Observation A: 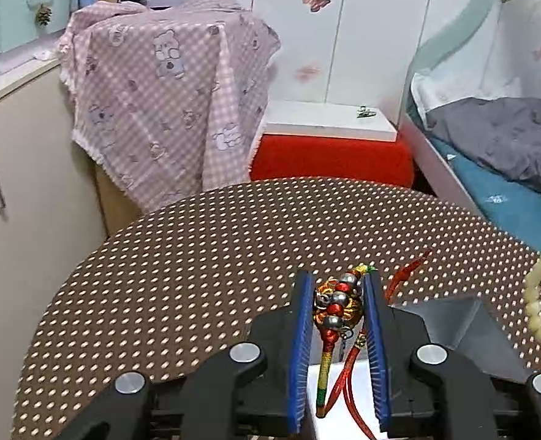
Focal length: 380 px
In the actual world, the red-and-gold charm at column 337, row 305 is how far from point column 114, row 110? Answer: around 1047 mm
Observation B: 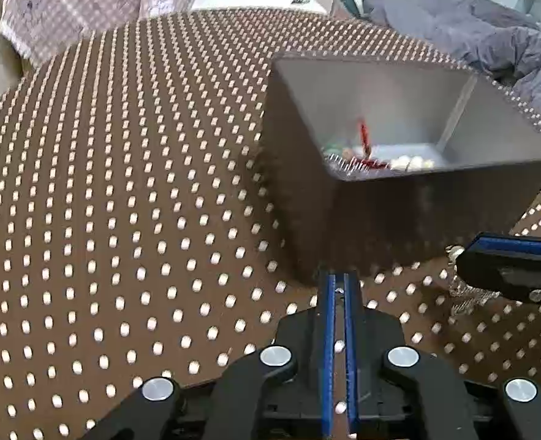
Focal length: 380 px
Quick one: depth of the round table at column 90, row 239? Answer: around 170 mm
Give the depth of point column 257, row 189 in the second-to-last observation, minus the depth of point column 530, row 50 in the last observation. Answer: -392 mm
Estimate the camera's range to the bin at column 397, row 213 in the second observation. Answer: around 143 mm
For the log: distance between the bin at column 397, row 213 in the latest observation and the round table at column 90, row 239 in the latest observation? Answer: around 141 mm
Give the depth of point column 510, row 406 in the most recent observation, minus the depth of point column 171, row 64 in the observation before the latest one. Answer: -865 mm
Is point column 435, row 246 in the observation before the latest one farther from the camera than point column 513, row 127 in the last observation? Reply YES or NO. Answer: YES
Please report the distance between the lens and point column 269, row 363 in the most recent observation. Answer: around 81 mm
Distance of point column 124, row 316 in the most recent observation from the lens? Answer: around 148 mm
